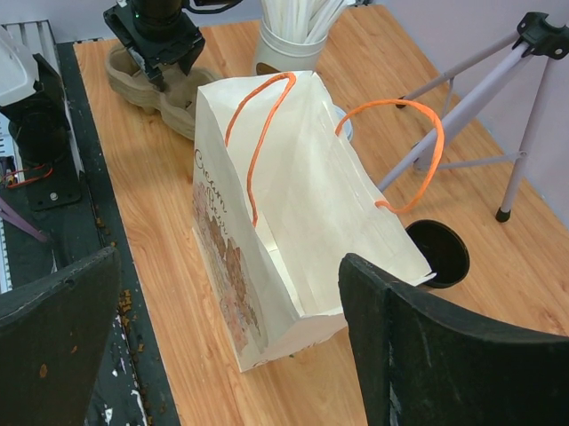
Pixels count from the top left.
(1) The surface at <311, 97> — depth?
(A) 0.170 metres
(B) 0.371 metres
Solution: B
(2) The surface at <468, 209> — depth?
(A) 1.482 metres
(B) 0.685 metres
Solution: B
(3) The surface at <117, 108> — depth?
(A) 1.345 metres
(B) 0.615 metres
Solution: B
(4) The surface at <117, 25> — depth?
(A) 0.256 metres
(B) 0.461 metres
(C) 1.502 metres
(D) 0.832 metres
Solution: B
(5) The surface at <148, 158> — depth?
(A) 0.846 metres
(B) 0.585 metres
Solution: B
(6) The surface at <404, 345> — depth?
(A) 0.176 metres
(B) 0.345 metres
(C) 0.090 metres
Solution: C
